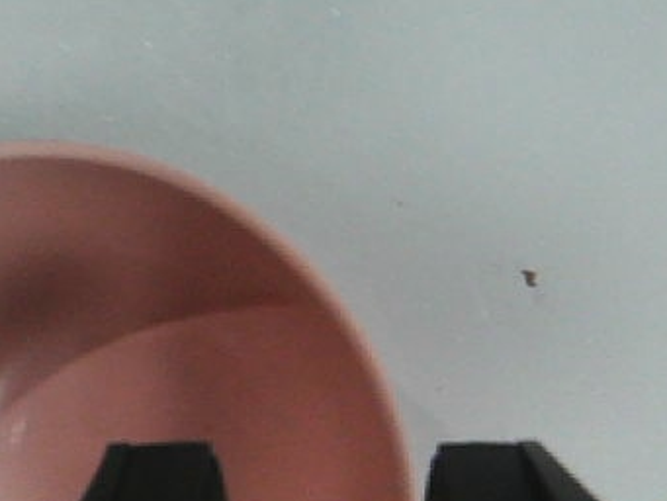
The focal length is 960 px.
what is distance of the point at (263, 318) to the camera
20.9 centimetres
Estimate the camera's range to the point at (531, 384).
22.0 centimetres
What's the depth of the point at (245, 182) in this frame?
22.5 centimetres
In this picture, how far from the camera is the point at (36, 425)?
21.1 centimetres
